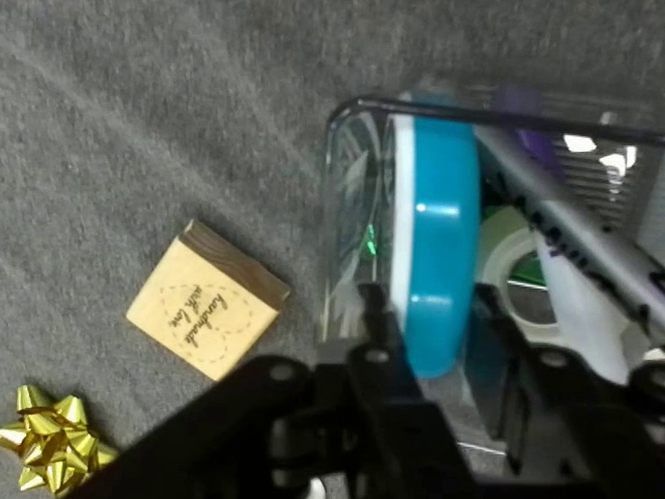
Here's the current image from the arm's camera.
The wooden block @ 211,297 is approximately 5 cm in width.
